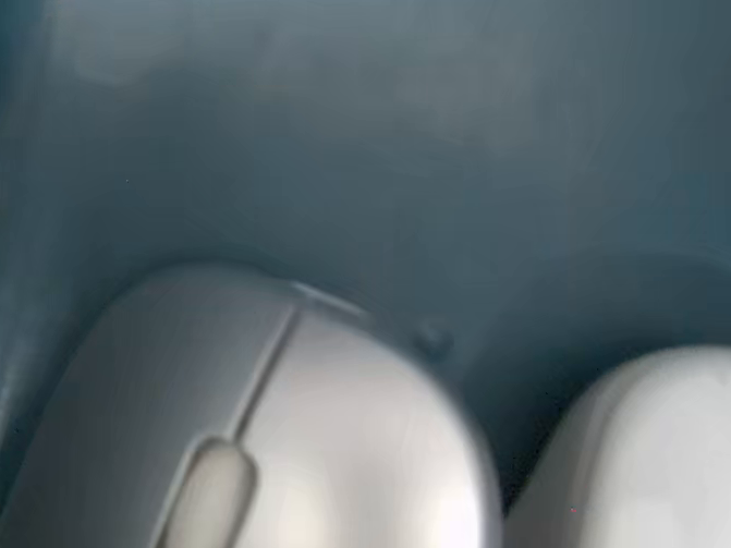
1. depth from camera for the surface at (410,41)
105mm or so.
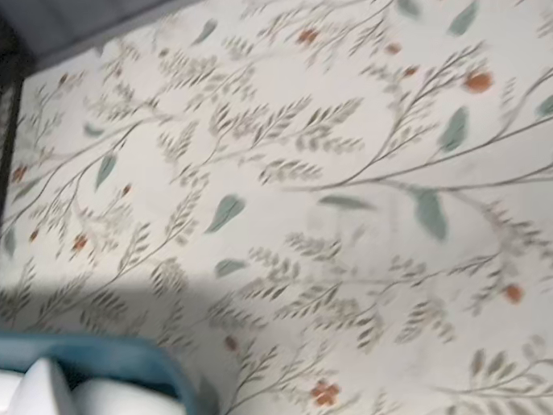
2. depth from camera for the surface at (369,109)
378mm or so.
